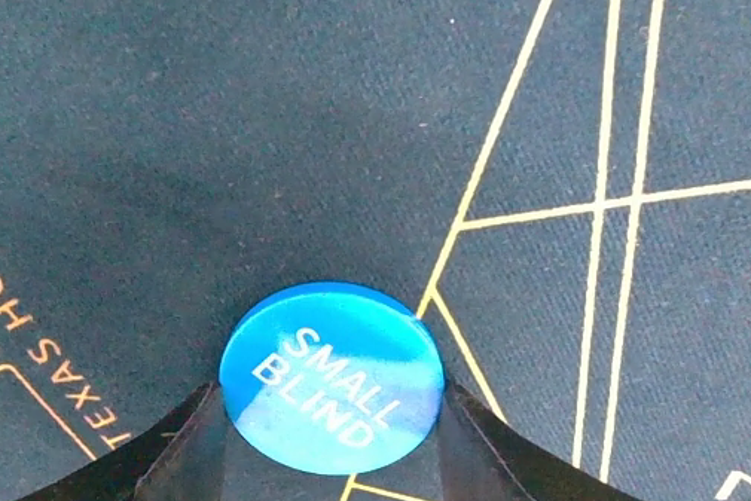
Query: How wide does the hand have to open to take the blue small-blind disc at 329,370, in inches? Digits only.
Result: 2
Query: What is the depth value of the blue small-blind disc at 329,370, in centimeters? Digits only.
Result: 14
